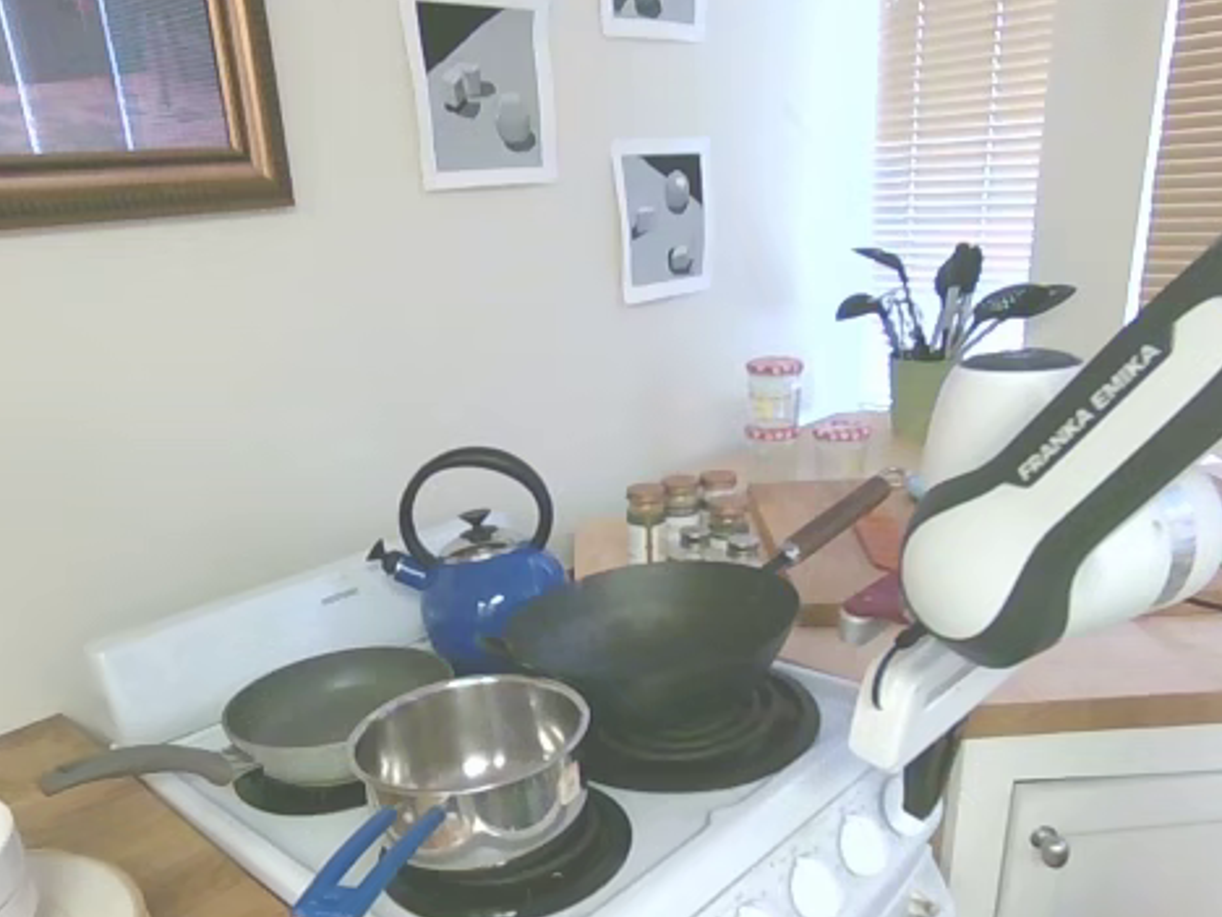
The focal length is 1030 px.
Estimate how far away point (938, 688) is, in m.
0.666
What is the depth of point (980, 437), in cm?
59.3
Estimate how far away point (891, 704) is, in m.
0.639
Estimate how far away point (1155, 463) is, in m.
0.430
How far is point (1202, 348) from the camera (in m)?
0.407
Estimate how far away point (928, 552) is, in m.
0.525
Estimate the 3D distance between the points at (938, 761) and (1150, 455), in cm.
34.9
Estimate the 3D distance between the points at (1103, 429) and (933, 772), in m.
0.352
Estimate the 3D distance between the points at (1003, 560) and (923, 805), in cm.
32.4
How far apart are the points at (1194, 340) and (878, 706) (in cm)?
29.7
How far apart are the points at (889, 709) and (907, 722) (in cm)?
1.5
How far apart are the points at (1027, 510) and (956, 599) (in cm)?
5.7
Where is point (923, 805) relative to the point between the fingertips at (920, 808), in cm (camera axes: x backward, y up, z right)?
1.4, 0.5, -0.3
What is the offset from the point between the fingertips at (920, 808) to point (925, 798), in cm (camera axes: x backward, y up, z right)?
2.1, 1.2, -0.3
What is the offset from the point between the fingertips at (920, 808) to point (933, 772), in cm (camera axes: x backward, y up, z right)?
4.1, 3.5, -0.5
